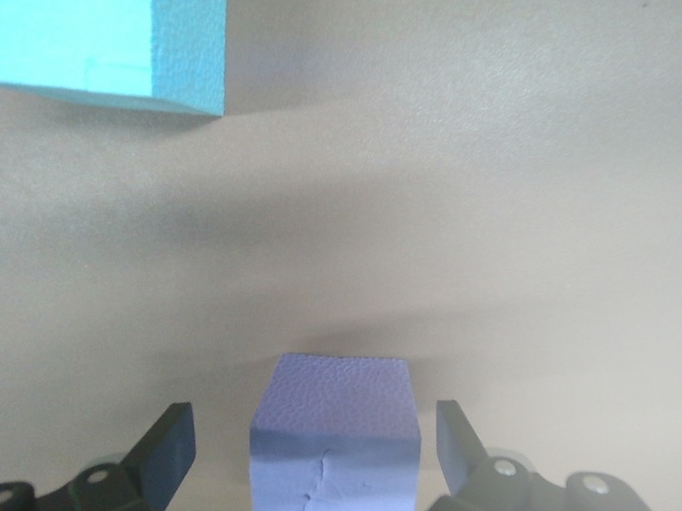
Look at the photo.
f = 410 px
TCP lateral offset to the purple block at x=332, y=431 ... 0.3 in right
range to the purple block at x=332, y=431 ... 5.1 in
